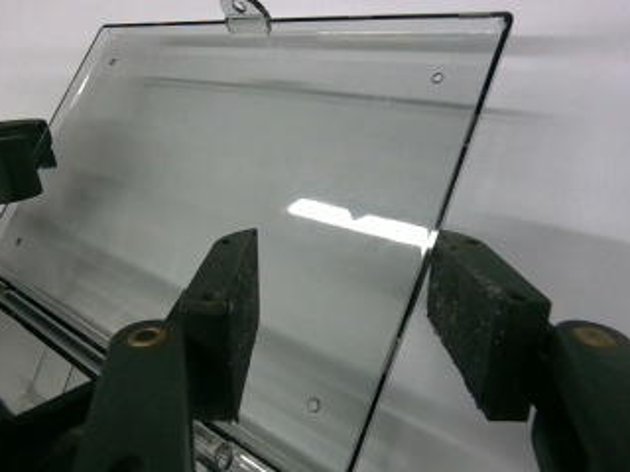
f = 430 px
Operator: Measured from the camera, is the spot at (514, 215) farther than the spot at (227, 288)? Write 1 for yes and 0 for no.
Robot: 1
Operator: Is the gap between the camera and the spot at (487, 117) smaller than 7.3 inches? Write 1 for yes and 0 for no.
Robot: 1
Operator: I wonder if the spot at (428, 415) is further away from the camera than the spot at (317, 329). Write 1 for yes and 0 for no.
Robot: 0
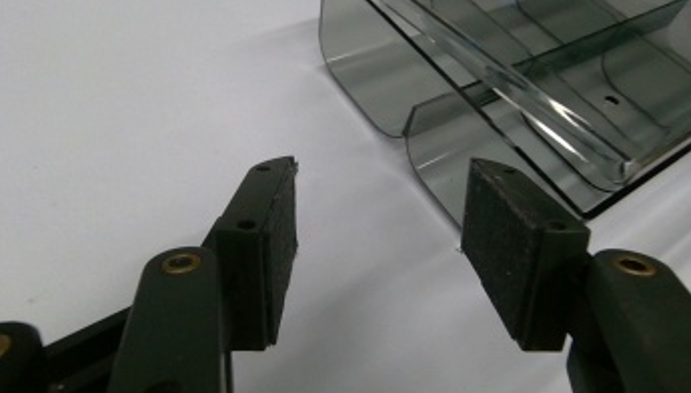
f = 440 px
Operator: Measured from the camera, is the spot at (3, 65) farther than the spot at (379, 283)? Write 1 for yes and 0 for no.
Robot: 1
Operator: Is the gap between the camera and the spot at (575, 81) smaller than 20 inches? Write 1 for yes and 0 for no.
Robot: 1
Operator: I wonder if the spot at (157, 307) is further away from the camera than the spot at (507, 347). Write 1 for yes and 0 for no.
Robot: 0
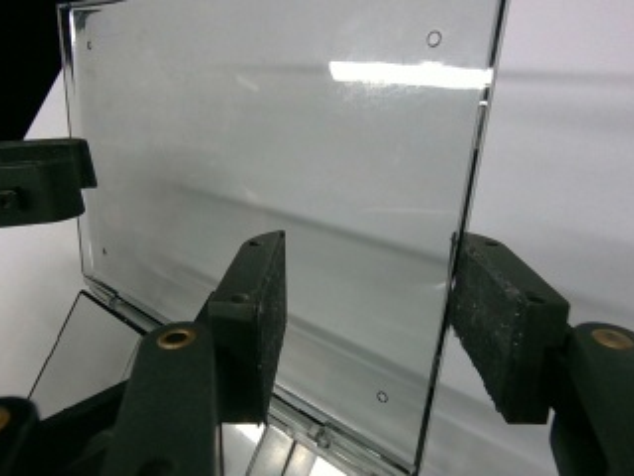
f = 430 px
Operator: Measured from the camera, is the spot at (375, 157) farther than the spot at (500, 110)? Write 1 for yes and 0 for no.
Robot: 0
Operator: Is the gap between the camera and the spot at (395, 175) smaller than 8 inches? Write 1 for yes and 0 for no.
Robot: 1
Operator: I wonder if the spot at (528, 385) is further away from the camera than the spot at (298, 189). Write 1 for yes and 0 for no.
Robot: 0
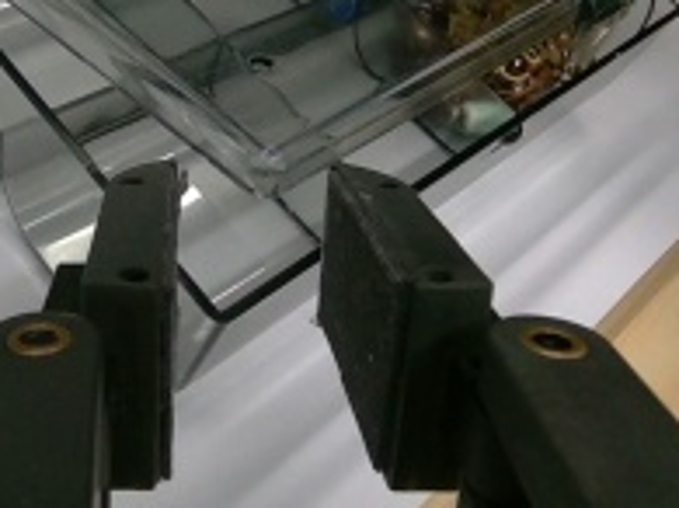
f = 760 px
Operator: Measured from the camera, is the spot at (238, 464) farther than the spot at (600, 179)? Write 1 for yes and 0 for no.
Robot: 0
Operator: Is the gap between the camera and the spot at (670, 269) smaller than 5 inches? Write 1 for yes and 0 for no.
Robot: 0
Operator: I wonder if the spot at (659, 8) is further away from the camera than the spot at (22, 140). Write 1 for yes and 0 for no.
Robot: 1
